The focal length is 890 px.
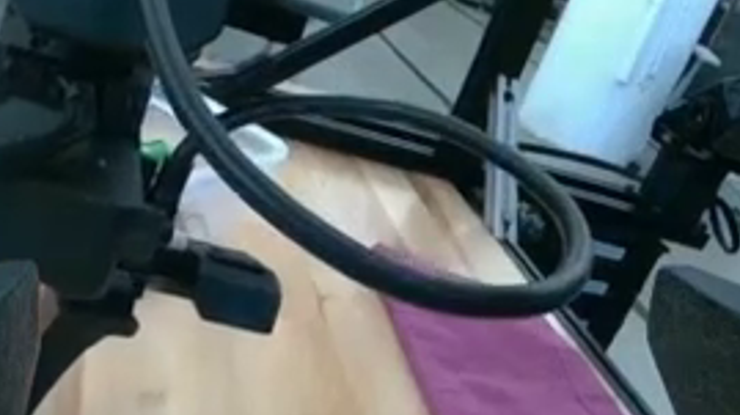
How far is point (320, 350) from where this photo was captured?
0.490 m

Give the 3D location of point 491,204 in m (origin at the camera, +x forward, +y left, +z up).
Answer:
(0.773, -0.099, 0.003)

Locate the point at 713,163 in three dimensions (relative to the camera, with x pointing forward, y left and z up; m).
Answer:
(0.930, -0.339, 0.046)

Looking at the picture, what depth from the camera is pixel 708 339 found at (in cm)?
10.1

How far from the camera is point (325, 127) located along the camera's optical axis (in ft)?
2.629

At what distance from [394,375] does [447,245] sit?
0.210 meters

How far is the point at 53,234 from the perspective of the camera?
0.765ft

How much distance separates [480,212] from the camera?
790mm

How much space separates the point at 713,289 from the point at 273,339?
0.395 metres

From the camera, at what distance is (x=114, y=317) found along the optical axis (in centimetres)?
27.5

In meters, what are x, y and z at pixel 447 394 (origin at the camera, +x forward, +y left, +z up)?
(0.487, -0.039, -0.098)

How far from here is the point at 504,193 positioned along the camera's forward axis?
0.775 meters

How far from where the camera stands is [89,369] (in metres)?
0.400

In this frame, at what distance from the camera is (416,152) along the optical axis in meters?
0.820
